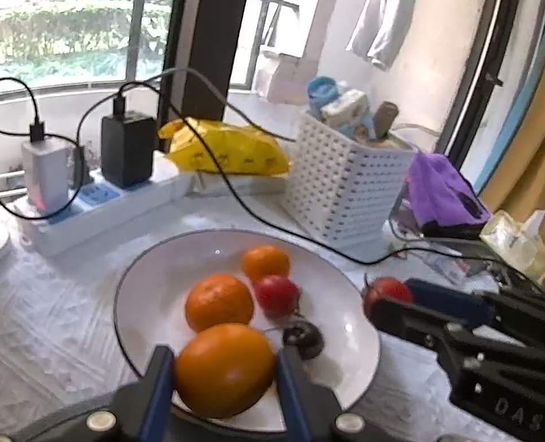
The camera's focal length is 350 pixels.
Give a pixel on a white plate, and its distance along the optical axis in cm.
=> (328, 274), 27.6 cm
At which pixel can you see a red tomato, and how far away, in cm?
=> (388, 294), 17.3 cm
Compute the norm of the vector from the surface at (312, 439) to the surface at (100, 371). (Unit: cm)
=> roughly 16.2 cm
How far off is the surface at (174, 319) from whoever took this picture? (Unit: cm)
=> roughly 22.1 cm
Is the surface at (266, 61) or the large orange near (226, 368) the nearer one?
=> the large orange near (226, 368)
